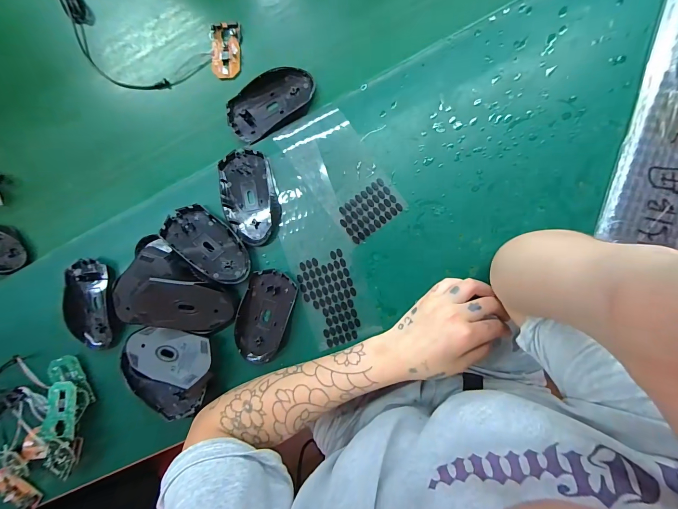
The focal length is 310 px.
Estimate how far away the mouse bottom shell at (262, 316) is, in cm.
38.1
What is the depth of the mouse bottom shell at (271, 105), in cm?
38.8
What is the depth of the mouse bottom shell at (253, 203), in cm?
38.3
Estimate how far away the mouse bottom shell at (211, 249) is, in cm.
37.5
